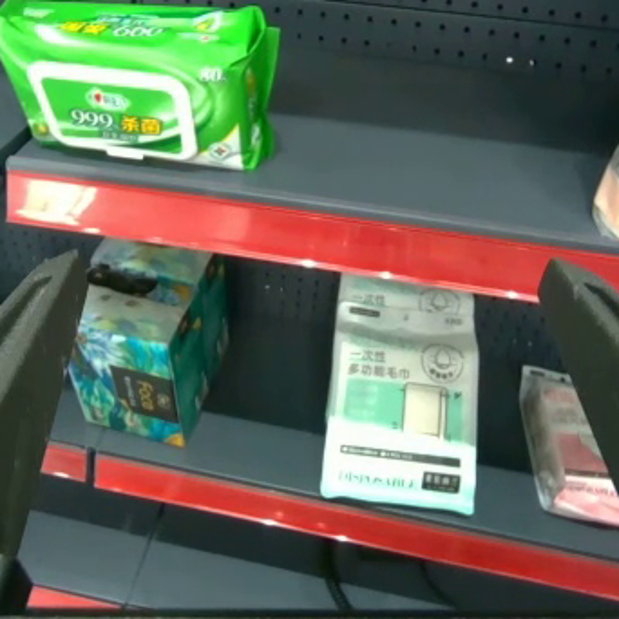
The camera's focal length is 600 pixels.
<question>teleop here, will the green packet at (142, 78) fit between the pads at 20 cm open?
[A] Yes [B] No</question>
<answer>A</answer>
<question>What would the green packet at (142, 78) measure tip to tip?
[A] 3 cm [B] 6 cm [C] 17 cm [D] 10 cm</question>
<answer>C</answer>
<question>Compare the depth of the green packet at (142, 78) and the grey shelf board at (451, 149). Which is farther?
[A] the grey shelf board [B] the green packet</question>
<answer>A</answer>
